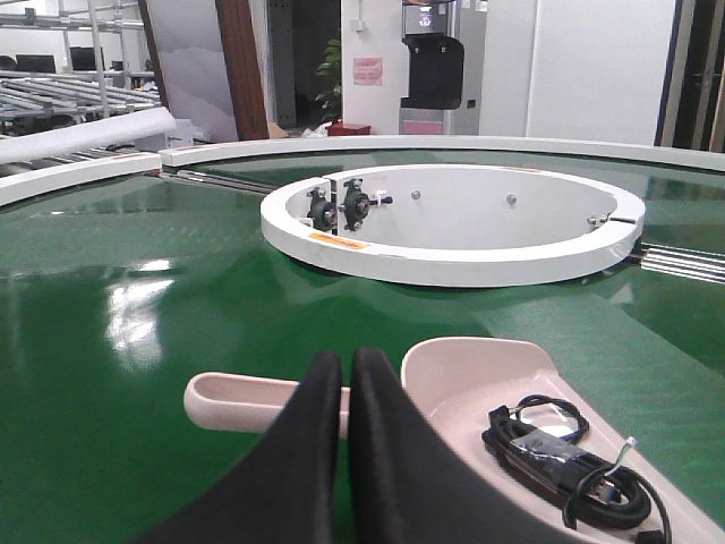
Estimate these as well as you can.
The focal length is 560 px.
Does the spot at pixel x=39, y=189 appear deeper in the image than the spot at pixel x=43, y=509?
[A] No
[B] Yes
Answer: B
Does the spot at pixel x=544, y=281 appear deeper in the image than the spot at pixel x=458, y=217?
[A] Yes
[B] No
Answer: B
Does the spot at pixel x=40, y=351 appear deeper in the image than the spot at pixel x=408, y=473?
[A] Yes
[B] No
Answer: A
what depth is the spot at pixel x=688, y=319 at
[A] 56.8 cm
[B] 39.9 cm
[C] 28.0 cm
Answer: A
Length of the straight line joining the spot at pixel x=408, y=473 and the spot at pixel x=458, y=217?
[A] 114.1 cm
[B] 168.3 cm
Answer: A
